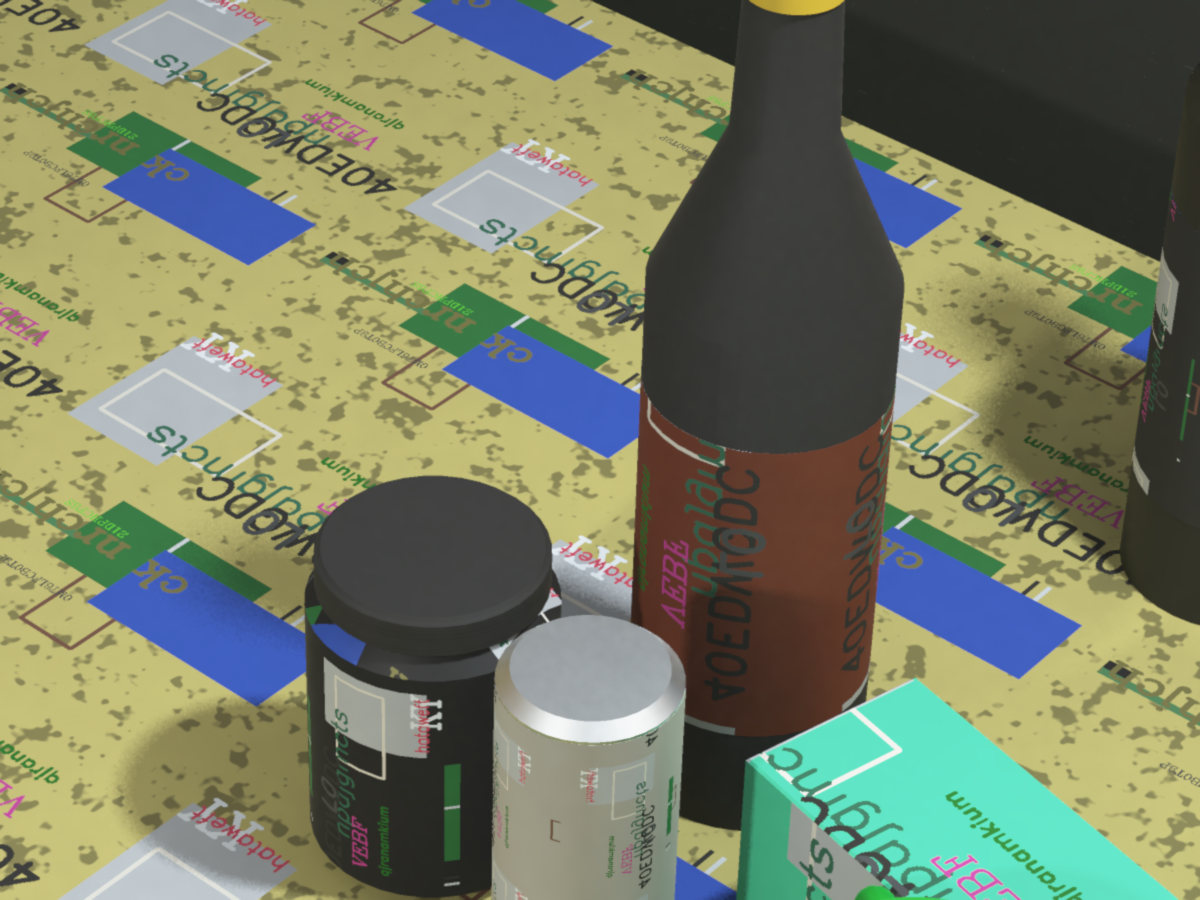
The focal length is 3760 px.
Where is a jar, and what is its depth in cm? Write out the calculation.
Location: (415, 675)
Opposite edges: (377, 888), (457, 477)
Size in the image = sqrt((457 - 377)^2 + (888 - 477)^2) = 419 px
Physical size: about 12.8 cm
Distance = focal length * physical size / size in the image = 3760 * 12.8 / 419 = 114.9 cm
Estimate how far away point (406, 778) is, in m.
1.12
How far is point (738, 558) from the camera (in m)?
1.12
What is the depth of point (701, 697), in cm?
115.3
